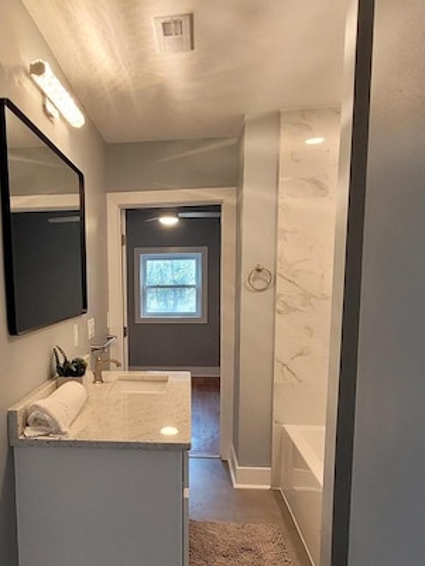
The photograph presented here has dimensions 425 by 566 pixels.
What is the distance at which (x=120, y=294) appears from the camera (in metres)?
3.28

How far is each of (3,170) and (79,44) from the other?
885mm

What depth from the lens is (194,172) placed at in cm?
331

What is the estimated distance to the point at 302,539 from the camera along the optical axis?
7.62 ft

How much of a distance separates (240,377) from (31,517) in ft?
6.10

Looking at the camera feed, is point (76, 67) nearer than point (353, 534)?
No

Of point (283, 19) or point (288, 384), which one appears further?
point (288, 384)

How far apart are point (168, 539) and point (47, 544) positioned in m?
0.44

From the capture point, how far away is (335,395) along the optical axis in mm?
1584

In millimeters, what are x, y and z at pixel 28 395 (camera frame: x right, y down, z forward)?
(-721, 447, 1519)

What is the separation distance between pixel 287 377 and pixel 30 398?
1896 millimetres

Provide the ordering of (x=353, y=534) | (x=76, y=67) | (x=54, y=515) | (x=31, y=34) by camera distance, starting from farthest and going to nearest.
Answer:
(x=76, y=67) > (x=31, y=34) > (x=54, y=515) > (x=353, y=534)

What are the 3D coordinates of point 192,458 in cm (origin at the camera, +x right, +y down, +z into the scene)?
(-19, 146, 338)

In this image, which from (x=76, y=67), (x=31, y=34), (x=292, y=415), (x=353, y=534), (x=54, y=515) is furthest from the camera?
(x=292, y=415)

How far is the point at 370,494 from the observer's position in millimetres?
824

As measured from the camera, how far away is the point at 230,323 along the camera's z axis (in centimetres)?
332

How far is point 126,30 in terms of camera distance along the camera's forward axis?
6.17 feet

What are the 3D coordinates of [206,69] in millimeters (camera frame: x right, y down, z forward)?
(-71, -1011, 2291)

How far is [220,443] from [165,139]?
2.42 metres

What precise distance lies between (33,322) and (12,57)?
3.04ft

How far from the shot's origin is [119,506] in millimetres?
1351

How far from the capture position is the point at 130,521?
1.35m

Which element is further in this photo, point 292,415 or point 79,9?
point 292,415
